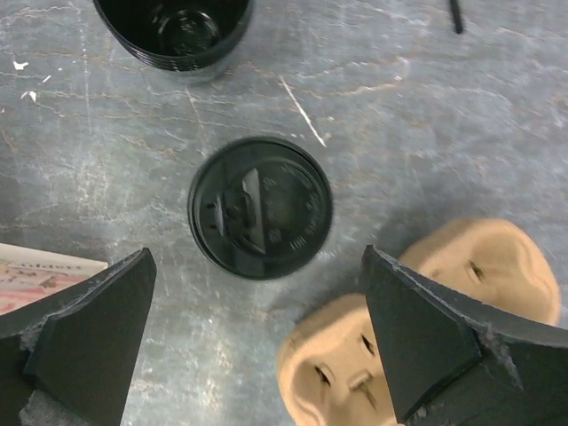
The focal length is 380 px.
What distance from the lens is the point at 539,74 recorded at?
1.170 ft

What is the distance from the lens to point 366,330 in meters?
0.31

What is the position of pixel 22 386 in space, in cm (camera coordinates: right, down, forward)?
(-4.6, 3.1, 6.4)

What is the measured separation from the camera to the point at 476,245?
0.28 meters

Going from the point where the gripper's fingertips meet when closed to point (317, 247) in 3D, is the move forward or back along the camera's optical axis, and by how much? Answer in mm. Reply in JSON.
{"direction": "forward", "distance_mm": 87}

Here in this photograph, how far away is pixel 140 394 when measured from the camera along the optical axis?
0.33 m

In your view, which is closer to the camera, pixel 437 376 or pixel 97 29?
pixel 437 376

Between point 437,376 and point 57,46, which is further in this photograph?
point 57,46

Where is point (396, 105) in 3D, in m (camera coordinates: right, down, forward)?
(0.097, -0.094, 0.340)

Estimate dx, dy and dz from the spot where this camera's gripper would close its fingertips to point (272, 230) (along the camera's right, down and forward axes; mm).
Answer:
(3, -7, 80)

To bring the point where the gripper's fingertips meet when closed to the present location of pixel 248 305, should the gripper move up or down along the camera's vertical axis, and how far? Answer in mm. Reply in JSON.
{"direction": "down", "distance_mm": 64}

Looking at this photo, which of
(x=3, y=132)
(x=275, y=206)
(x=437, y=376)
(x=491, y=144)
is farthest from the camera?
(x=491, y=144)

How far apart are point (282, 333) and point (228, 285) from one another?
6.5cm

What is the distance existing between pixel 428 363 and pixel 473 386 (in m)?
0.02

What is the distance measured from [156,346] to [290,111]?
233 millimetres

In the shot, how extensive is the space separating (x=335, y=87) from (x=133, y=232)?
211mm

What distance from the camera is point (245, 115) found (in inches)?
12.65

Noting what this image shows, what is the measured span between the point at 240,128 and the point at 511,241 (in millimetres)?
225

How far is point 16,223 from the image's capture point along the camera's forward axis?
302 millimetres

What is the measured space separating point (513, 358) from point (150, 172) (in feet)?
0.98

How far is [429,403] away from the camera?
92mm

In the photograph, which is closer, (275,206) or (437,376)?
(437,376)

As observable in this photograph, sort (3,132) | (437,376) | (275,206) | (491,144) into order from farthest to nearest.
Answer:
(491,144) > (3,132) > (275,206) > (437,376)

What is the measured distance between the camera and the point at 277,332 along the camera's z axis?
34.1 cm

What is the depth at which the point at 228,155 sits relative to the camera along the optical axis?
0.724 feet

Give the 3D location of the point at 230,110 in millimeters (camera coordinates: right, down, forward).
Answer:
(-45, -86, 319)

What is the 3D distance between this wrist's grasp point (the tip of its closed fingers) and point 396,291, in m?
0.06
